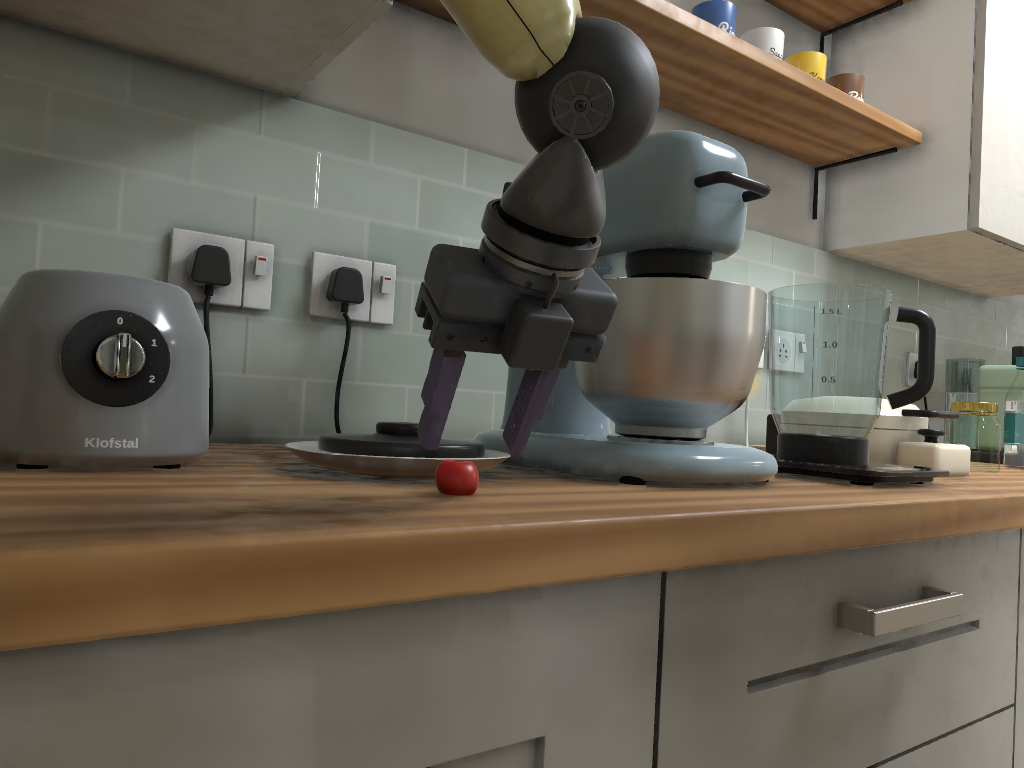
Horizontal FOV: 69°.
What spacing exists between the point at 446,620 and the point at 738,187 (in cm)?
53.0

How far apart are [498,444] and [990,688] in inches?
24.08

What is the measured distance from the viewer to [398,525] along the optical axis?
38.4 cm

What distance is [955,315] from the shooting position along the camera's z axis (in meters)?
2.003

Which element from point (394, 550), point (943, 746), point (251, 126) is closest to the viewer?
point (394, 550)

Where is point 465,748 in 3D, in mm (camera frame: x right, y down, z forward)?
(-27, 211, 430)

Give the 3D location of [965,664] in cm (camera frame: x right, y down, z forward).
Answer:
(48.3, 29.9, 79.1)

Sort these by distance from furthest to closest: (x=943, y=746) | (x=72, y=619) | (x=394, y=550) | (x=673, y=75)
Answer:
(x=673, y=75) > (x=943, y=746) > (x=394, y=550) > (x=72, y=619)

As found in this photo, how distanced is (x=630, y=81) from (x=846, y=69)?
5.051 ft

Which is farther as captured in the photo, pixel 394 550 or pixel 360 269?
pixel 360 269

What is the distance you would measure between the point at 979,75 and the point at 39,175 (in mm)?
1565

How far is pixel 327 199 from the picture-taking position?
0.985 metres

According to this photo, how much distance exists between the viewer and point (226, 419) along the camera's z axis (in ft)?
2.994

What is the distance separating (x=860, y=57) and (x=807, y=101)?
44.2cm

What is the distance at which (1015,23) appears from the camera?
4.911 feet

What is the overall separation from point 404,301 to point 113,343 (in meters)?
0.545

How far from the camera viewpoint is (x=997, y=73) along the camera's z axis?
1.435m

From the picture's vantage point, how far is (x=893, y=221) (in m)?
1.526

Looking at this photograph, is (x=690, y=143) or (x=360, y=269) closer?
(x=690, y=143)

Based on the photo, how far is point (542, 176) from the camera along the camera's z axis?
0.381 m

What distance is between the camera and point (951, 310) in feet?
6.528

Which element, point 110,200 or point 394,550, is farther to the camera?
point 110,200

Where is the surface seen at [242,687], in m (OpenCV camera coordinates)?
(-0.130, 0.146, 0.357)
